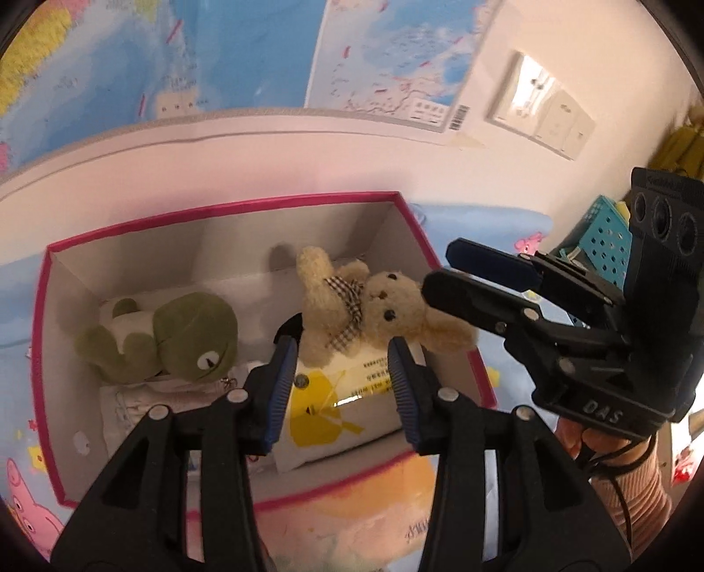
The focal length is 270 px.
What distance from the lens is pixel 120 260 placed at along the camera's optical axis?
0.500ft

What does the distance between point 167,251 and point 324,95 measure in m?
0.160

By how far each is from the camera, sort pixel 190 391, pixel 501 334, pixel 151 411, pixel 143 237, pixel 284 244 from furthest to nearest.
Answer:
pixel 284 244
pixel 190 391
pixel 143 237
pixel 501 334
pixel 151 411

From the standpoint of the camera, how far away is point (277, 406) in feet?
0.264

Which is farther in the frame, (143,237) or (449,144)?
(449,144)

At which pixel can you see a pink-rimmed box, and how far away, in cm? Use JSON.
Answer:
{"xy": [220, 207], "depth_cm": 15.8}

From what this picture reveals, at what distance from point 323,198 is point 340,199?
1.4cm

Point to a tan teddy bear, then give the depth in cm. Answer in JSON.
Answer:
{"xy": [379, 304], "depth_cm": 15.5}

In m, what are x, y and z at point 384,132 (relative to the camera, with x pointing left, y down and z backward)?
(-0.037, -0.122, -0.203)

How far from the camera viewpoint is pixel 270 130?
17.3 cm

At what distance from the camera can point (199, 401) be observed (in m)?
0.168

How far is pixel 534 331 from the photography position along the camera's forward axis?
0.077 metres

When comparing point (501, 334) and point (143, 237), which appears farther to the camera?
point (143, 237)

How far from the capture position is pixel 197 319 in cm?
15.7

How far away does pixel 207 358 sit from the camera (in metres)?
0.155

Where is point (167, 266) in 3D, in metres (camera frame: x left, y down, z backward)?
(0.137, -0.008, -0.182)

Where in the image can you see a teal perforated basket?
(603, 233)

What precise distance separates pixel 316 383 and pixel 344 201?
0.427 feet

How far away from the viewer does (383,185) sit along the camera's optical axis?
256mm

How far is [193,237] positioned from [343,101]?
14.6cm

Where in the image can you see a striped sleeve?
[625,480]

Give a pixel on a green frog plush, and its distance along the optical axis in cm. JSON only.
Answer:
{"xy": [189, 335], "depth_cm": 15.2}
